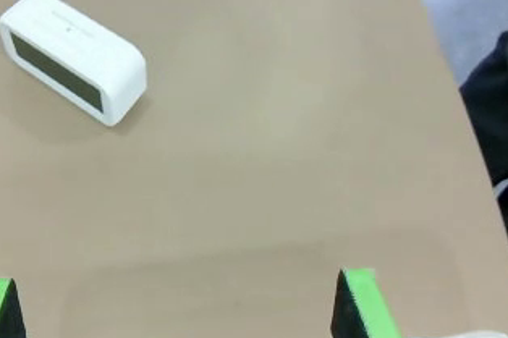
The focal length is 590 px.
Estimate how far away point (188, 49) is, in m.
0.572
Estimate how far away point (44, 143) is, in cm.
52.5
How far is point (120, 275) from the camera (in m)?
0.468
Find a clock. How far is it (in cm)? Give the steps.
Location: (73, 57)
Opposite edges: (9, 9), (138, 98)
Size in the image = sqrt((138 - 9)^2 + (98 - 9)^2) = 157 px
Physical size: about 14.0 cm
Depth = focal length * physical size / size in the image = 590 * 14.0 / 157 = 52.6 cm
